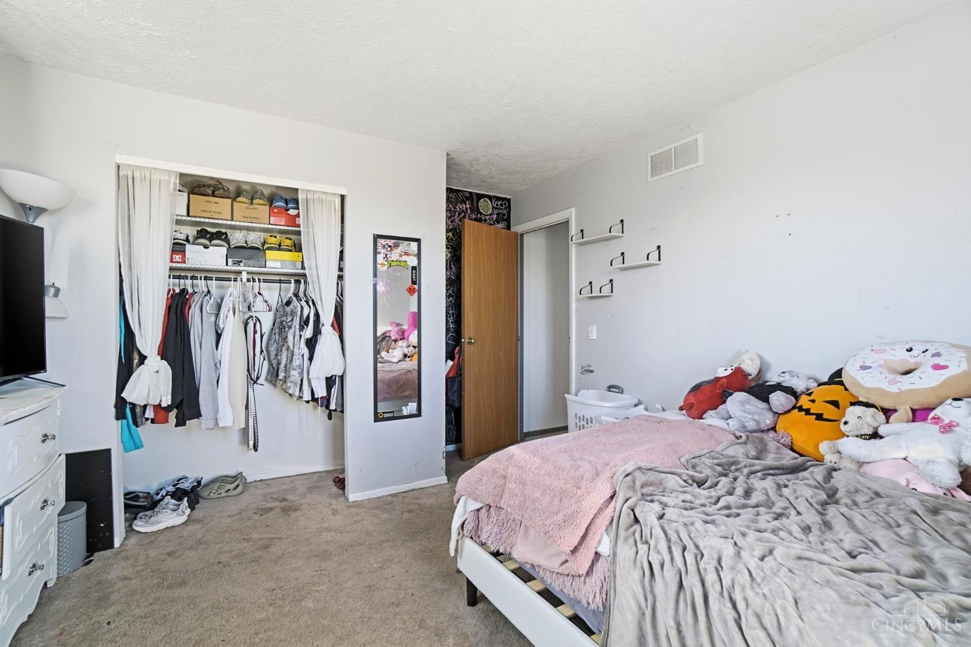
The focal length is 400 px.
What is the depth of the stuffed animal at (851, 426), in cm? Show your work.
Opposite edges: (871, 403), (834, 465)
Actual size across the line of sight ≈ 27.3 cm
Size in pixels = √((871 - 834)² + (465 - 403)²) = 72 px
Depth = focal length × actual size / size in pixels = 400 × 27.3 / 72 = 151.7 cm
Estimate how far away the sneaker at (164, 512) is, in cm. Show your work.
Opposite edges: (131, 524), (190, 508)
Actual size across the line of sight ≈ 37.1 cm
Size in pixels = √((190 - 131)² + (524 - 508)²) = 61 px
Depth = focal length × actual size / size in pixels = 400 × 37.1 / 61 = 243.3 cm
